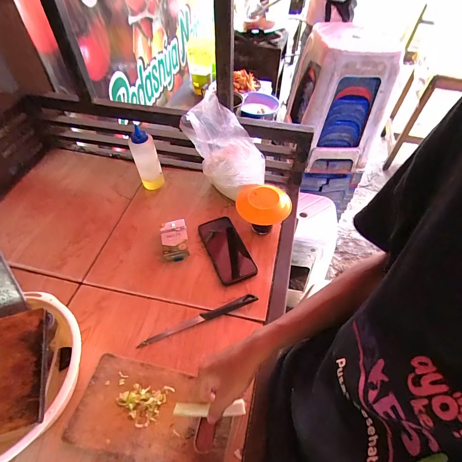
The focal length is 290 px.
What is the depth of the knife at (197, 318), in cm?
56.9
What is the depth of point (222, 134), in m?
0.65
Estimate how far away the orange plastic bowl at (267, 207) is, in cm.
64.7
